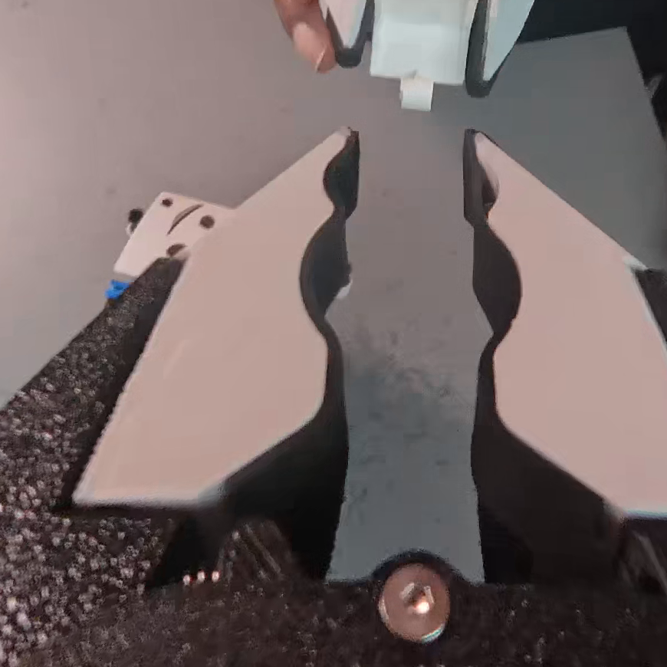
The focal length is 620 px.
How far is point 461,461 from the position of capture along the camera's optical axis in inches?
9.82

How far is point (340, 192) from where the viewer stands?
0.118 meters

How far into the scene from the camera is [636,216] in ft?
0.920

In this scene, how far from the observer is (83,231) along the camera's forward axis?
0.867 ft

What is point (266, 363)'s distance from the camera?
8.3 cm

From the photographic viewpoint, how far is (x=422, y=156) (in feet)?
0.926

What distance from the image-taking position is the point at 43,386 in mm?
84

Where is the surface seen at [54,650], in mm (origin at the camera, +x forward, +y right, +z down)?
(58, -21, 23)

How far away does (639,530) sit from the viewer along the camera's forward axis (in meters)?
0.064

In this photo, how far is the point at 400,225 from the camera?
0.894 feet
